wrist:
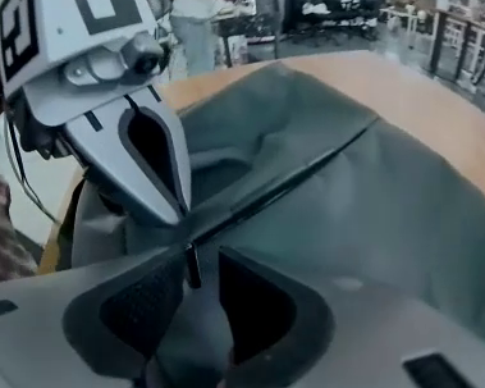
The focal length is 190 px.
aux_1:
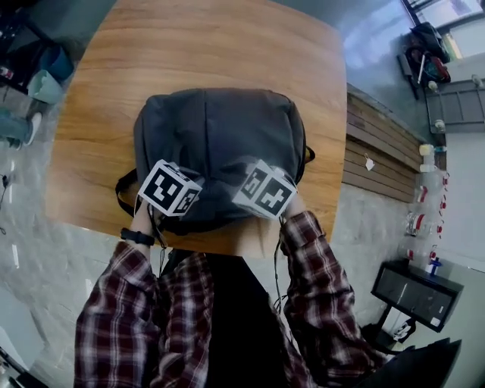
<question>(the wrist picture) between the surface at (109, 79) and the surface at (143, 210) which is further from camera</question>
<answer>The surface at (143, 210).</answer>
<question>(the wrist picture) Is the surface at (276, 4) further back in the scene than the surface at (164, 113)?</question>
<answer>Yes.</answer>
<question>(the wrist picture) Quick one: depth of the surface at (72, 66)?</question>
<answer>Approx. 0.072 m.</answer>
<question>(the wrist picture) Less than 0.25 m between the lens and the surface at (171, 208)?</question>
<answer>Yes.</answer>
